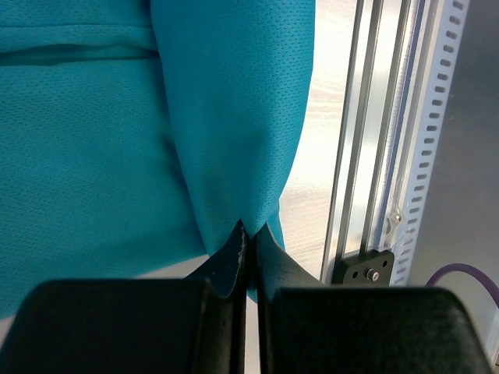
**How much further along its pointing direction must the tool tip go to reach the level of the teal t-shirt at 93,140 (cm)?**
1.6 centimetres more.

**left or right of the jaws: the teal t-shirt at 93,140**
I'm going with left.

